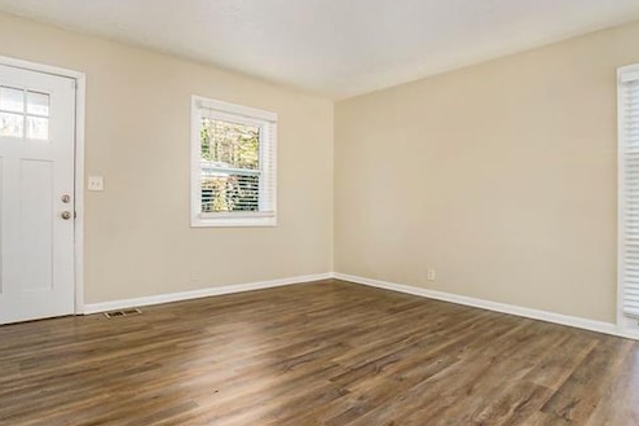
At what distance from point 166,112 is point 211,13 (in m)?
1.30

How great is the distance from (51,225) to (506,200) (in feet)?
14.6

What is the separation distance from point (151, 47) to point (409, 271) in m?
3.89

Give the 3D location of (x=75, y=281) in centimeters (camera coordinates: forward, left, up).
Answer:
(343, 231, -65)

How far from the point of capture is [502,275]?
13.4 ft

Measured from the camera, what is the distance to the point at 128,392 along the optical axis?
6.64 feet

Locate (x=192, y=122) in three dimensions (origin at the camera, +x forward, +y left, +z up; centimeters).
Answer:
(422, 145, 102)

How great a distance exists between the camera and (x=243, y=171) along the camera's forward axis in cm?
482

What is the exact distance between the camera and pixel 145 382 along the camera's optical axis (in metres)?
2.15

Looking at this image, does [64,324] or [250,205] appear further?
[250,205]

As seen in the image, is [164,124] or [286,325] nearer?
[286,325]

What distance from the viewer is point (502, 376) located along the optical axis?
245cm

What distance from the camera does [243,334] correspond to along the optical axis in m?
3.07

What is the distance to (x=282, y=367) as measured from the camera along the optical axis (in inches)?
96.4

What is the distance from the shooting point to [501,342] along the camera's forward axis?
309 centimetres

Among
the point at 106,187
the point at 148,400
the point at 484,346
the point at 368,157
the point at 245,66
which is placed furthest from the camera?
the point at 368,157

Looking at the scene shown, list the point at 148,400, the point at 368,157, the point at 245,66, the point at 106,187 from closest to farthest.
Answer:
1. the point at 148,400
2. the point at 106,187
3. the point at 245,66
4. the point at 368,157

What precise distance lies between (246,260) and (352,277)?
64.7 inches

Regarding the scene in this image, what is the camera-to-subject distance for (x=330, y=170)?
580 centimetres

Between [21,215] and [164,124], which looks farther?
[164,124]

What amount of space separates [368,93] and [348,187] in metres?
1.33

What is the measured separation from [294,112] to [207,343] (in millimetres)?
3493

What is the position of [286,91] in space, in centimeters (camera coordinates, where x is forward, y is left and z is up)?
(520, 47, 166)
